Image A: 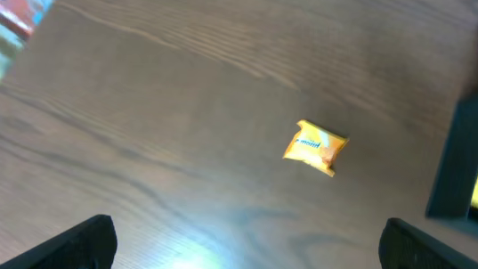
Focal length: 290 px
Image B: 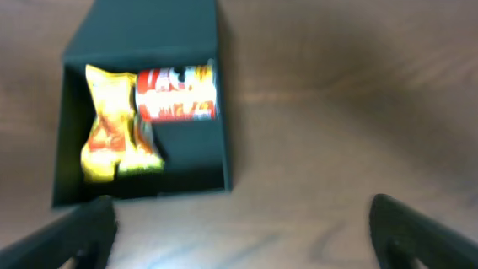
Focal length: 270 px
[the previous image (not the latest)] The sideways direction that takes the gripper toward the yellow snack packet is right.
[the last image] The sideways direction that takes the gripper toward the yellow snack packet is left.
